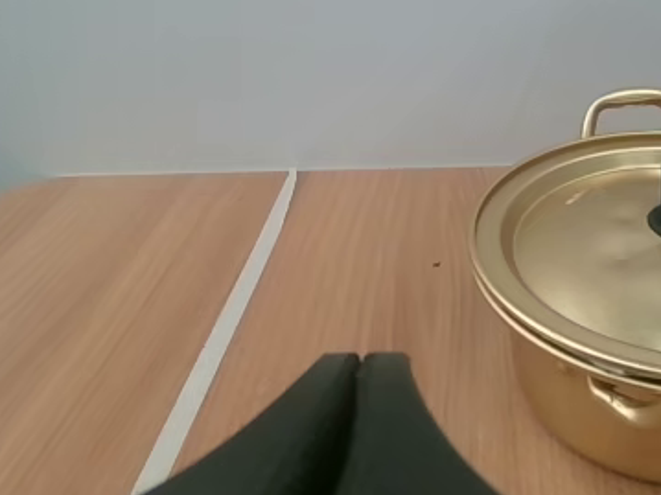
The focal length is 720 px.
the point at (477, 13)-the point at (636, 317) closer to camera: The point at (636, 317)
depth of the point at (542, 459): 27.6 cm
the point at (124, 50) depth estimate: 49.7 cm
